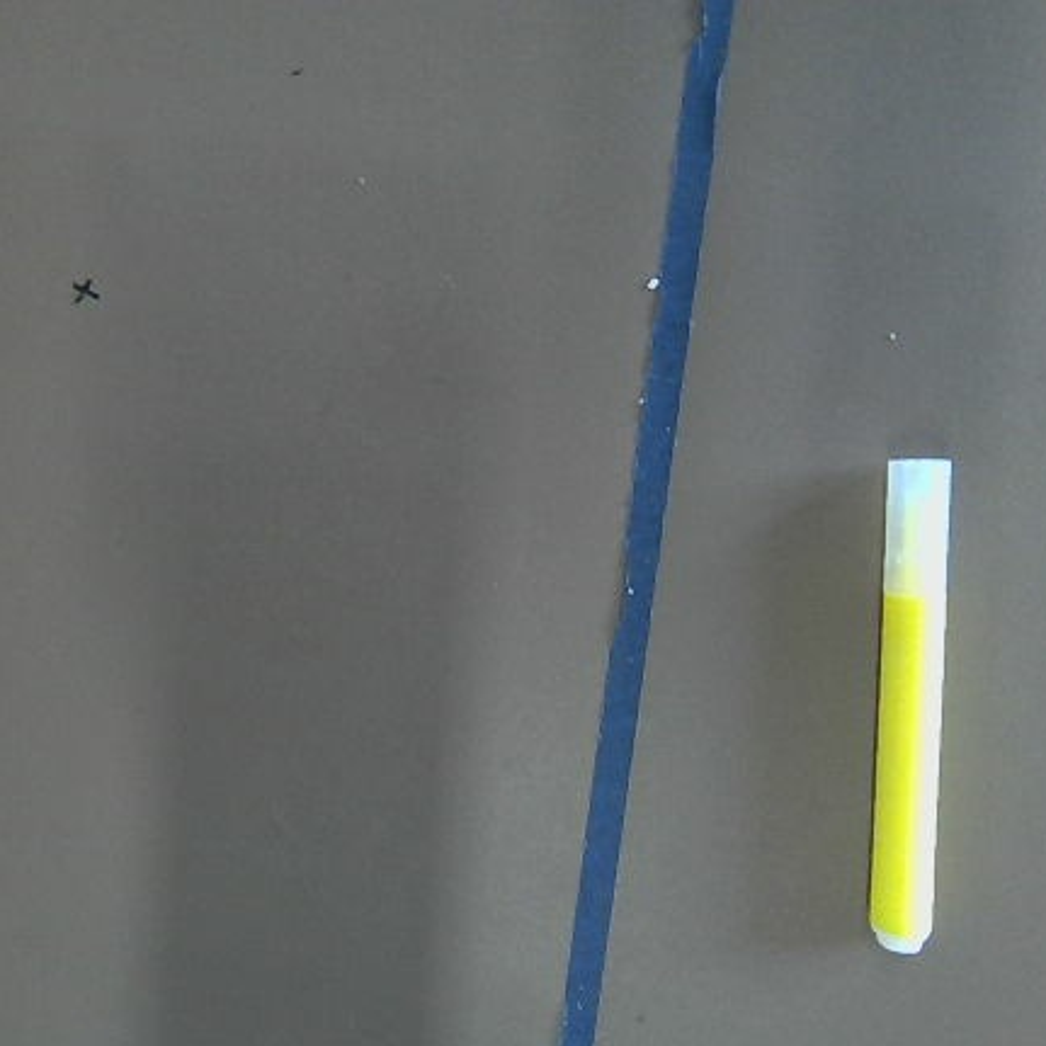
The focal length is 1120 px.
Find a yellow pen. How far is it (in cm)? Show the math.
Pixel: (921, 484)
Edge pixels: (899, 952), (920, 460)
Span in the image = √((920 - 899)² + (952 - 460)²) = 492 px
Physical span ≈ 13.1 cm
Distance = focal length × physical span / span in the image = 1120 × 13.1 / 492 = 29.8 cm
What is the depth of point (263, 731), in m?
0.325
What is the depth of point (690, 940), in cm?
31.6
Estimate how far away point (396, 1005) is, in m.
0.329
